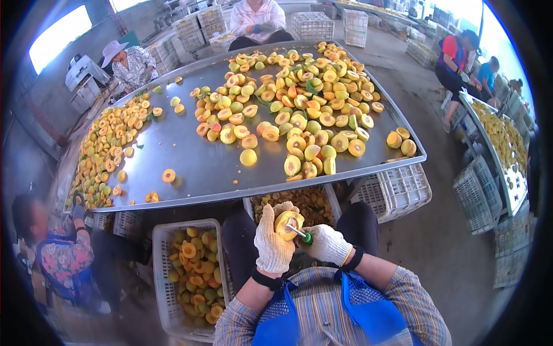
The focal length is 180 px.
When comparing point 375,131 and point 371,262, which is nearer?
point 371,262

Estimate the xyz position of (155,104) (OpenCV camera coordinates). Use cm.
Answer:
(-77.8, -44.8, 93.7)

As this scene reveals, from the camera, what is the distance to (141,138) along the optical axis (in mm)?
803

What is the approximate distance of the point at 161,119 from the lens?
2.773 ft

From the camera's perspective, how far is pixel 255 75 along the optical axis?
0.92 metres

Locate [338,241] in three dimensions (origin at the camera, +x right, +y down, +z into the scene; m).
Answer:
(0.151, 0.156, 0.353)

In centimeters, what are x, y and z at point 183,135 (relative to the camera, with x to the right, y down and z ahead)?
(-41.4, -17.0, 75.1)

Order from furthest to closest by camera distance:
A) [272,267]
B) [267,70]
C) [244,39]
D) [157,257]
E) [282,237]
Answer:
[244,39]
[267,70]
[157,257]
[282,237]
[272,267]

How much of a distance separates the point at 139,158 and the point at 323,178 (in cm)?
87.4

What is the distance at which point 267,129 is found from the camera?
603 mm

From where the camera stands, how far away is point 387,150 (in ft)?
1.97

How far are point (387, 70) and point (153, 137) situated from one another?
2361 millimetres

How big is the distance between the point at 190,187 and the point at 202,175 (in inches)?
2.69

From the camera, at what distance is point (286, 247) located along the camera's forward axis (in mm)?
328

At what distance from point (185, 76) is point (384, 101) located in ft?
4.31

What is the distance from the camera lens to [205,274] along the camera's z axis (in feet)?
2.13

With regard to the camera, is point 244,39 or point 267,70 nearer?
point 267,70

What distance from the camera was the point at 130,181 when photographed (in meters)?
0.68

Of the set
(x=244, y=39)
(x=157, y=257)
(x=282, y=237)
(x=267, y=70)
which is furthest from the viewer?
(x=244, y=39)

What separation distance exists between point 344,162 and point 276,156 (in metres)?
0.26

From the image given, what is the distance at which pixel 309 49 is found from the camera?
1.03 meters

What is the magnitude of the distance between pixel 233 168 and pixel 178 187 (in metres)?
0.25
